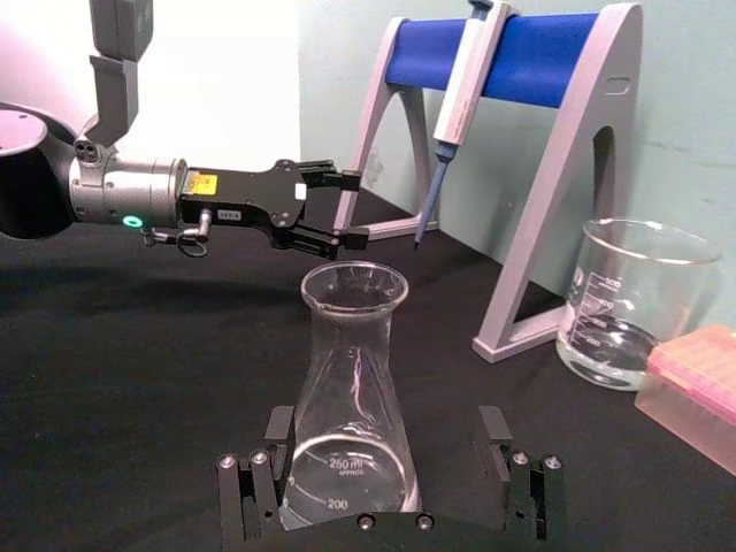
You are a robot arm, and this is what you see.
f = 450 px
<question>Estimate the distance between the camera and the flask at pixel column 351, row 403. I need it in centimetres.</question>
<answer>18.8</answer>
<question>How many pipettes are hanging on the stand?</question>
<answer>Just one</answer>
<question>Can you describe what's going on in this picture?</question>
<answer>A clear conical flask stands on a black surface, just beyond a dark gripper at the bottom of the view. Another robot arm with an open black gripper reaches in from the left, and a pipette hangs on a grey and blue stand behind. A glass beaker and a pinkish-orange lidded box sit on the right.</answer>
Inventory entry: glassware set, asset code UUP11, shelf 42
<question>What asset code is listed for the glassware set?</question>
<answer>UUP11</answer>
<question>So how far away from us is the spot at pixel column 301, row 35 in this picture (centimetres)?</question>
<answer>96.2</answer>
